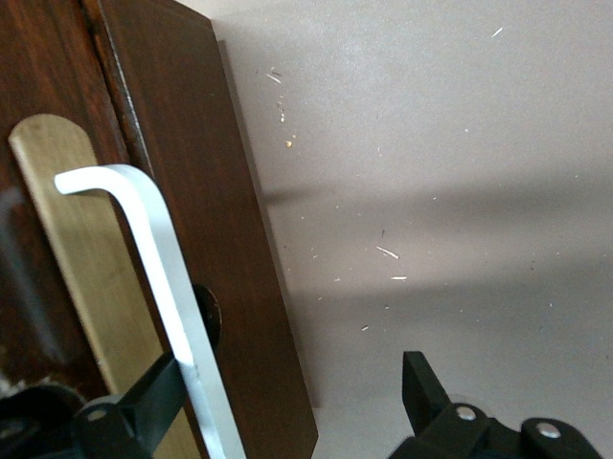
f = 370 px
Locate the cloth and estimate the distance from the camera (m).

I'd need a view that shows the cloth, and this one doesn't.

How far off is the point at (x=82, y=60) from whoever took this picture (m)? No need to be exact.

around 0.15 m

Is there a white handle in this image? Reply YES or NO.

YES

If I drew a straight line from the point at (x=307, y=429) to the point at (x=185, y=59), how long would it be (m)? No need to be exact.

around 0.28 m

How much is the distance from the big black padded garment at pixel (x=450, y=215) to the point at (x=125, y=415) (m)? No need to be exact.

I can't tell, because I don't see any big black padded garment.

